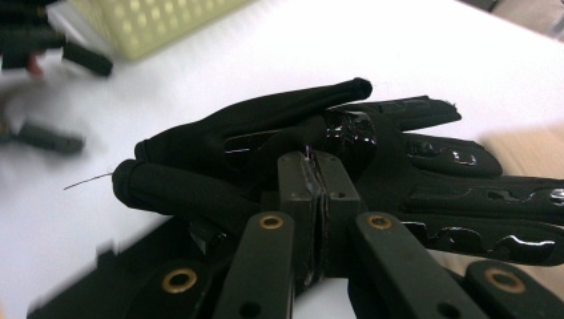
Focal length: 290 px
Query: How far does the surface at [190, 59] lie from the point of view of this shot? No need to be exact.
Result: About 30 cm
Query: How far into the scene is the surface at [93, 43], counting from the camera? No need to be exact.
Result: About 32 cm
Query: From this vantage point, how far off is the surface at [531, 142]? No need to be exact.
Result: About 21 cm
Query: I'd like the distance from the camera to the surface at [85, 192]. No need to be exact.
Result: About 22 cm
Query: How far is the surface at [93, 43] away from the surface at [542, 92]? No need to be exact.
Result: About 45 cm
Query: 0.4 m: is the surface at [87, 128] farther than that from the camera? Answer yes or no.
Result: No
